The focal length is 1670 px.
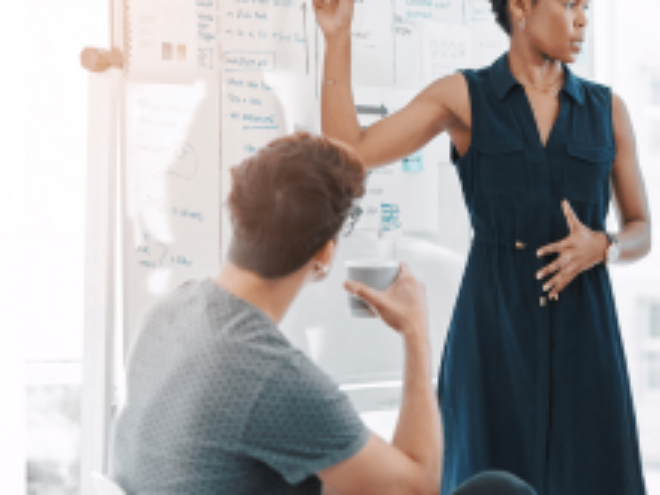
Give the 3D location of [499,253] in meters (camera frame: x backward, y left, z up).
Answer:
(-2.94, -0.30, -0.01)

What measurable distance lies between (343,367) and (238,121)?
548 millimetres

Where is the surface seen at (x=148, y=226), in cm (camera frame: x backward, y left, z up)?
(-286, 30, 4)

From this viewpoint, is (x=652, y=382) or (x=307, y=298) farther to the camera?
(x=652, y=382)

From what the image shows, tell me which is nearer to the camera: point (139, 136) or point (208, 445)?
point (208, 445)

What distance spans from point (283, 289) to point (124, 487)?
0.34 meters

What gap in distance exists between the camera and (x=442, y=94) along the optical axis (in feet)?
9.71

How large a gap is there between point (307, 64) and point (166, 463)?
1114mm

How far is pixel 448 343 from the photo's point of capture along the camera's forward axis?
2970mm

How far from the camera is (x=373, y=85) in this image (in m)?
3.22

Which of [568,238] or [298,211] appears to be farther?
[568,238]

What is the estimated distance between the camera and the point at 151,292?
2850mm

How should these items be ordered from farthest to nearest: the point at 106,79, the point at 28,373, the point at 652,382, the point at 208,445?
the point at 652,382 > the point at 28,373 > the point at 106,79 > the point at 208,445

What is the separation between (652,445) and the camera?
4634 mm

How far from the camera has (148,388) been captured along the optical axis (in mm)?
2230

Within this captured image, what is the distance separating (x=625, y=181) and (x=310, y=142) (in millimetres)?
1029

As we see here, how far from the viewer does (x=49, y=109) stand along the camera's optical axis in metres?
3.26

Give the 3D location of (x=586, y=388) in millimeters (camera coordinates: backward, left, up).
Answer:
(-2942, -455, -251)

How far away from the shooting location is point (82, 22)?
328 centimetres

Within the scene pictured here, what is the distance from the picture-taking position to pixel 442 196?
3.37 metres

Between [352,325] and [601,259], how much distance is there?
54 cm

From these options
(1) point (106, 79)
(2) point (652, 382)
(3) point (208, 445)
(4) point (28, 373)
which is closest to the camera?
(3) point (208, 445)

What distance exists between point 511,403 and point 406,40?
2.61ft
